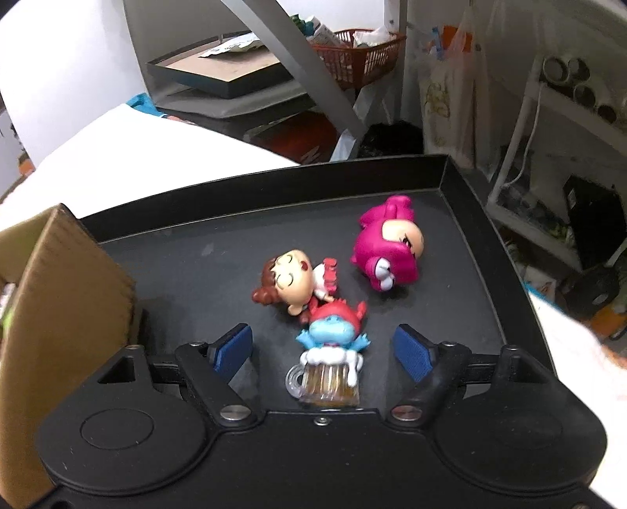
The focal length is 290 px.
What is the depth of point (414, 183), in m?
0.21
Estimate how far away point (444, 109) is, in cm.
40.4
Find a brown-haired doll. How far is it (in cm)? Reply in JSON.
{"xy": [290, 280], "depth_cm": 14.5}
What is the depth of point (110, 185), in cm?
27.4
